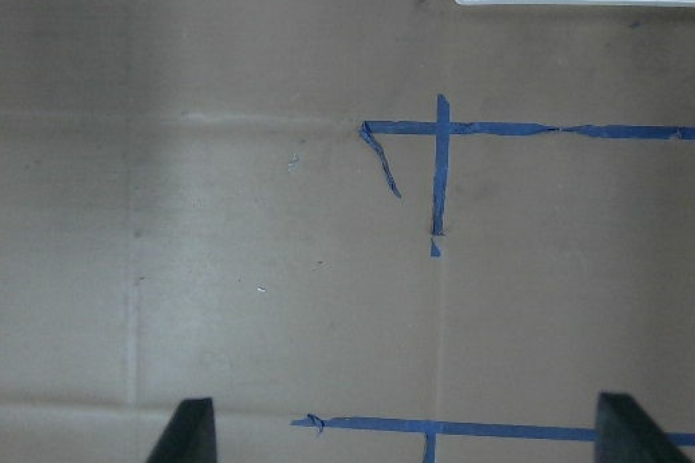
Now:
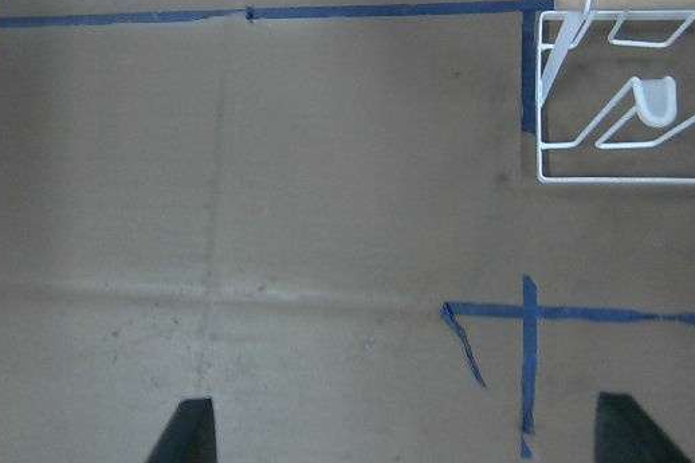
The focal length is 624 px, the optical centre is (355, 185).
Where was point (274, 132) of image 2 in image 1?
out of view
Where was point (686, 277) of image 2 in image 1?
[586, 92]
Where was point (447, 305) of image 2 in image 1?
[366, 124]
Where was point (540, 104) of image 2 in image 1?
out of view
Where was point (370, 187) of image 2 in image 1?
[290, 9]
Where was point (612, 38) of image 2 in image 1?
out of view
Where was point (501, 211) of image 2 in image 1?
[418, 32]
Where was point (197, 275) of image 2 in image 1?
[118, 101]
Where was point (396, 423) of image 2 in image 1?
[318, 233]
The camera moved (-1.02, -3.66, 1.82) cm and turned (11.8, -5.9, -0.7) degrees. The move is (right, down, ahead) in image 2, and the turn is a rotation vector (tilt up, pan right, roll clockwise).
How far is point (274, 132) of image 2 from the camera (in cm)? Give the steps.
Match in image 1: out of view, so can't triangulate
Estimated depth ≈ 52.0 cm
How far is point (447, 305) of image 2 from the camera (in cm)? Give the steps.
Match in image 1: (366, 124)
Lens distortion: small
Corrected for the turn = (366, 124) rotated by (-11.8, 5.9, 0.7) degrees = (431, 254)
Shift in y = 254 − 305 = -51 px
Pixels from centre = 254 − 185 = 69 px
Depth = (focal length × move down − pixels from centre × move ahead) / shift = (624 × (-3.66) − 69 × 1.82) / (-51) = (-2283.84 − 125.58) / (-51) = -2409.42 / (-51) = 47.2 cm
